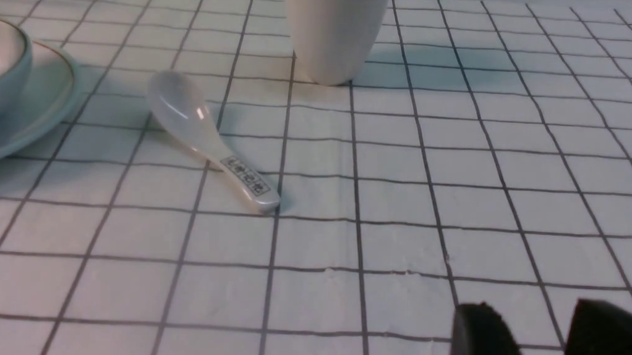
distance camera pixel column 268, row 344
About 25.9 cm.
Which is closest to the camera between pixel column 403, row 149 and pixel column 251, row 329?
Pixel column 251, row 329.
Estimate the true distance between pixel column 418, row 41 and pixel column 19, row 202.
About 36.0 cm.
Please give distance of pixel column 403, row 149 from pixel column 268, row 344.
About 18.2 cm.
Distance, pixel column 382, row 221 to pixel column 251, row 329?
About 10.5 cm.
Quick one: depth of pixel column 161, row 210?
About 32.7 cm.
